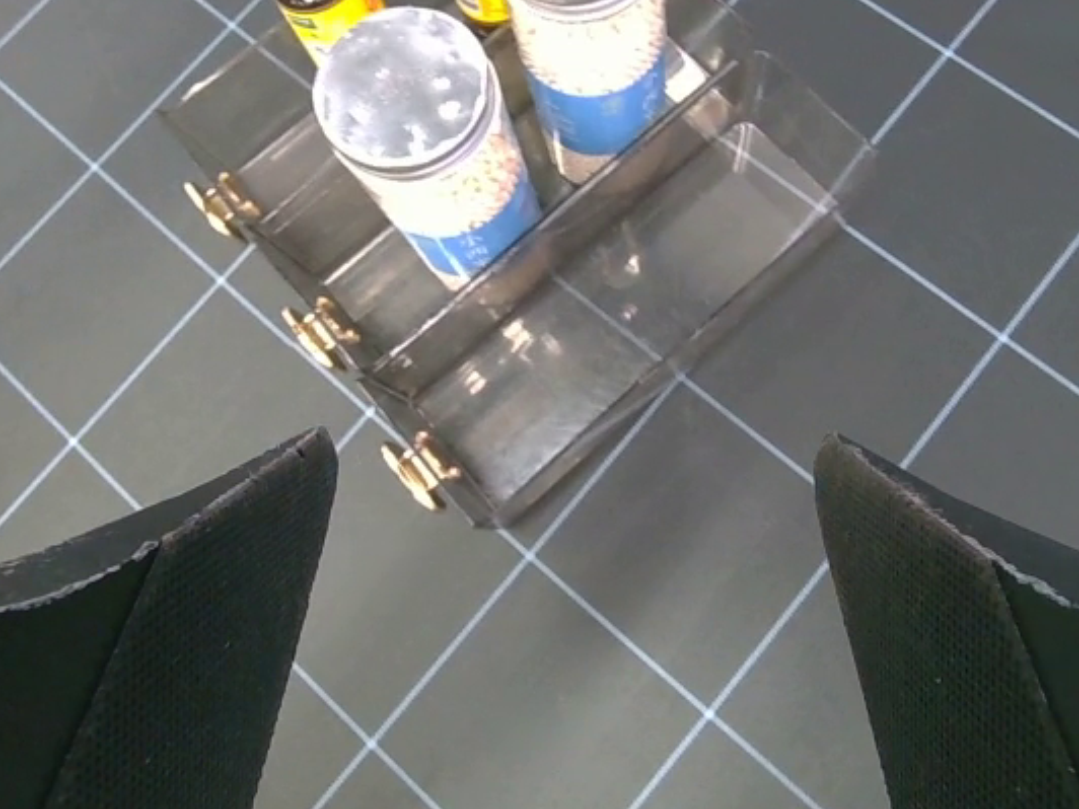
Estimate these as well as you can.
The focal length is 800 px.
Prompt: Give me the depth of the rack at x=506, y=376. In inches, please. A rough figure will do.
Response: Approximately 15 in.

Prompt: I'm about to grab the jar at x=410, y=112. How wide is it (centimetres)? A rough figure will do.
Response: Approximately 6 cm.

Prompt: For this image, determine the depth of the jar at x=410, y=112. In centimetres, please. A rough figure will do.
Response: Approximately 25 cm.

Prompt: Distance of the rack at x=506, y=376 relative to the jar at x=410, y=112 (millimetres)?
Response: Approximately 159 mm.

